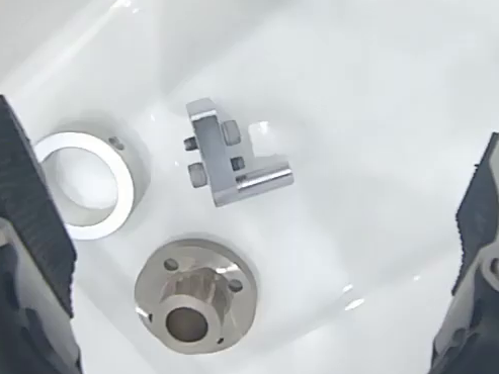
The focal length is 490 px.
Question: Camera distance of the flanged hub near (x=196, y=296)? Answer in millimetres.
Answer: About 204 mm

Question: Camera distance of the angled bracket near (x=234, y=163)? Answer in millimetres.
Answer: About 189 mm

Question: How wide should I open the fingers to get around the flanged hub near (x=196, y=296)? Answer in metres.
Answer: About 0.053 m

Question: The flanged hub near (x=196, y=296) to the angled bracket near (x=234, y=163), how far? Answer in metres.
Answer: About 0.062 m

